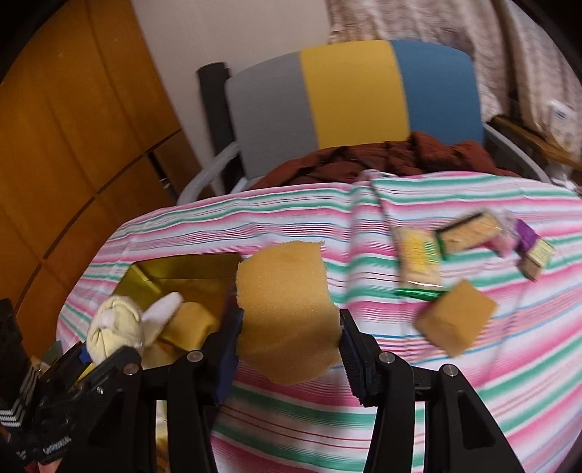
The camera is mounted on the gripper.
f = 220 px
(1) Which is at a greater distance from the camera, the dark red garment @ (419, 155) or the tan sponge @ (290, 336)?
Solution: My answer is the dark red garment.
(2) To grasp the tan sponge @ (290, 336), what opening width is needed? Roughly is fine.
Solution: My estimate is 5 cm.
